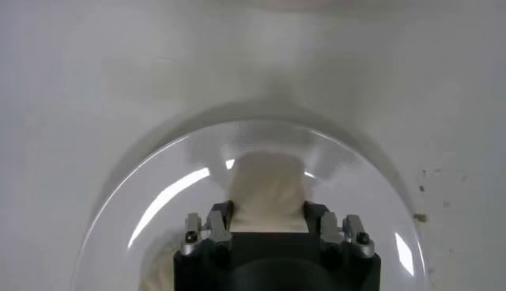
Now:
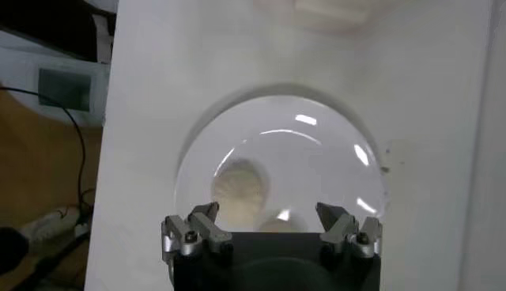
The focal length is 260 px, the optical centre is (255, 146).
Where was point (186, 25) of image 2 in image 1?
[82, 21]
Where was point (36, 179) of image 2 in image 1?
out of view
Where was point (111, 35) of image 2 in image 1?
hidden
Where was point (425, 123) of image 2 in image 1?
[473, 140]
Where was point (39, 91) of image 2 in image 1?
out of view
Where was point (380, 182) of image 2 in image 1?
[414, 245]
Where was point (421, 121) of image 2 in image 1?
[466, 137]
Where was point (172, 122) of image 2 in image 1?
[72, 176]
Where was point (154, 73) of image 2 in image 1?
[36, 101]
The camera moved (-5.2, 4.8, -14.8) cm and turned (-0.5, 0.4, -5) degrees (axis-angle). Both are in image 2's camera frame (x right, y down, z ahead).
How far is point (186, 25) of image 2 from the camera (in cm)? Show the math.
Same point in image 1: (82, 21)
Lens distortion: small
Corrected for the turn = (82, 21) rotated by (0.5, -0.4, 5) degrees = (90, 3)
Parallax in x = 90 - 186 = -96 px
Pixels from centre = 90 - 255 = -165 px
Depth = (focal length · move right - pixels from centre · move ahead) / parallax = (260 · (-5.2) - (-165) · (-14.8)) / (-96) = (-1352 - 2442) / (-96) = -3794 / (-96) = 39.5 cm
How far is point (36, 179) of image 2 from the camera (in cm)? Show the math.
Same point in image 1: out of view, so can't triangulate
Estimated depth ≈ 112.8 cm
